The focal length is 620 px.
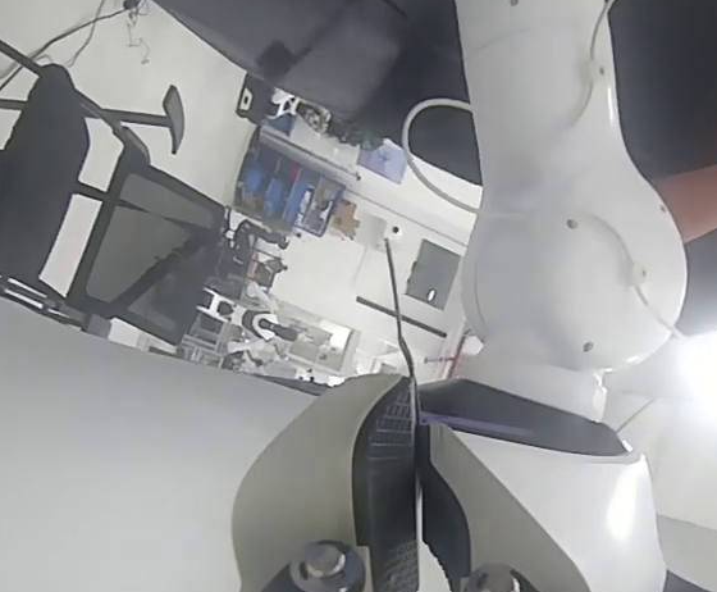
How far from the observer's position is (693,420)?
487.7 cm

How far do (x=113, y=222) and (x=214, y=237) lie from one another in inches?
13.34

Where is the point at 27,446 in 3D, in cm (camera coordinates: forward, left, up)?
(30.2, 16.1, -7.2)

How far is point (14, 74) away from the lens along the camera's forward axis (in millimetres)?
1829

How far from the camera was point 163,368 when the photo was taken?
357 mm

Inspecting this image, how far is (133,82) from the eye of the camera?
2993 mm

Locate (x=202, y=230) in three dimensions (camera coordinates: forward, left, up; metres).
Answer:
(1.965, 0.460, 0.188)

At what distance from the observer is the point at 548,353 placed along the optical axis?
36.7 cm

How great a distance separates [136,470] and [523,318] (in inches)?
9.23

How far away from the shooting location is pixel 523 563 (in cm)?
8.3

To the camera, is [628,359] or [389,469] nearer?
[389,469]

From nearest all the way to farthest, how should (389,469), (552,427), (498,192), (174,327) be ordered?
(389,469)
(552,427)
(498,192)
(174,327)

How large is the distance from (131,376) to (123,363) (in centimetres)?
1.4

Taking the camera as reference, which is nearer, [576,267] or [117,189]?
[576,267]

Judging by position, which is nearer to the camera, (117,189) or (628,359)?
(628,359)

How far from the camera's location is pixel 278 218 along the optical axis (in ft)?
17.592

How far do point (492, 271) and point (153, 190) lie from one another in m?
1.570

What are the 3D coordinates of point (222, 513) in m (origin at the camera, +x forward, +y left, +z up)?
(0.289, 0.067, -0.103)

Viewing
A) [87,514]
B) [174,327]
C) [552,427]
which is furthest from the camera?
[174,327]

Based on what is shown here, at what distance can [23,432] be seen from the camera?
0.306 meters

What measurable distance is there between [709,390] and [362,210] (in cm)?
338.8

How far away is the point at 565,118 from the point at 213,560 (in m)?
0.302

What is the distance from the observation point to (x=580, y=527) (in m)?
0.290
